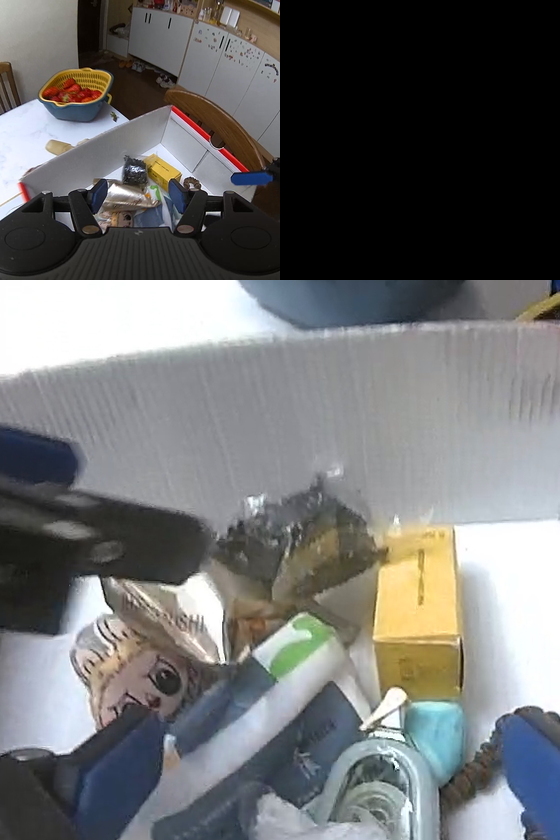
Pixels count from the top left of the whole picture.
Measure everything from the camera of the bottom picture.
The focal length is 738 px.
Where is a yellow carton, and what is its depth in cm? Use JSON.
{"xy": [419, 612], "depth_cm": 25.9}
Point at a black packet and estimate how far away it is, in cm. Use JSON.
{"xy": [300, 532], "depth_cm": 26.9}
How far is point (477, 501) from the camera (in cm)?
32.8
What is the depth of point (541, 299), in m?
1.400
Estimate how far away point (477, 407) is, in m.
0.288
